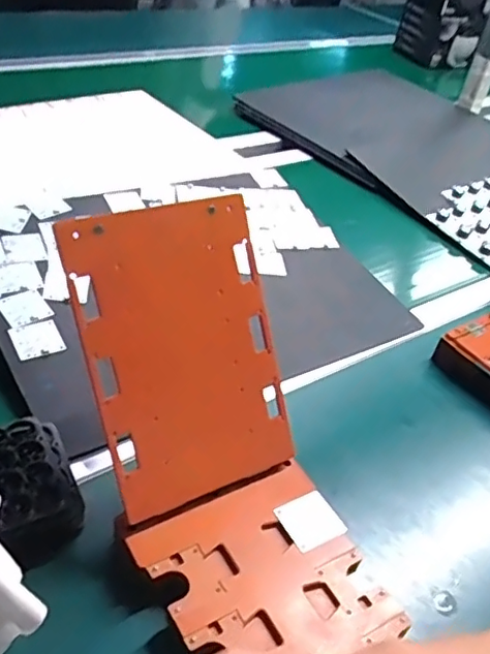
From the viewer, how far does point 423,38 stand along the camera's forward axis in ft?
5.195

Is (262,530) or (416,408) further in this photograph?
(416,408)

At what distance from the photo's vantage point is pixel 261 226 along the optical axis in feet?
2.841

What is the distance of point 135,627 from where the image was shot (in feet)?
1.493

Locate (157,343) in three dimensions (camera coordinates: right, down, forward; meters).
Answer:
(-0.068, 0.013, 0.479)

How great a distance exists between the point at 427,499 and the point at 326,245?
0.390 meters

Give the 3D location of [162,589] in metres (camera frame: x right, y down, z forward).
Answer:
(-0.064, 0.205, 0.472)

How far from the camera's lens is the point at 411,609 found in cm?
50.0

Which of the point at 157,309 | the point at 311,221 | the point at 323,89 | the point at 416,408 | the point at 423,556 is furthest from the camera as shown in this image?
the point at 323,89

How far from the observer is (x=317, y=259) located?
0.823 meters

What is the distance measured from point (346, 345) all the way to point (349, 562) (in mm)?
329

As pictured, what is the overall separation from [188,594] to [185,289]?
23.1 centimetres

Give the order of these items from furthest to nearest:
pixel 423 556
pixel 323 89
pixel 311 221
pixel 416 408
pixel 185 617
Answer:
pixel 323 89
pixel 311 221
pixel 416 408
pixel 423 556
pixel 185 617

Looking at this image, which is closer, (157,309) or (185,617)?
(185,617)

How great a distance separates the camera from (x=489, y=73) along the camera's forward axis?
1.238 m

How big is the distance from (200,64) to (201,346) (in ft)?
5.159

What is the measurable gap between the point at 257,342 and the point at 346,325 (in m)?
0.280

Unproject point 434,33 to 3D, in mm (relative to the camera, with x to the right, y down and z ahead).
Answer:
(455, -703, 1546)

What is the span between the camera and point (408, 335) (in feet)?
2.539

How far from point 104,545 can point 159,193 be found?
49.8 centimetres

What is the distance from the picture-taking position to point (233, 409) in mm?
513

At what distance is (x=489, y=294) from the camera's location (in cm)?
86.8
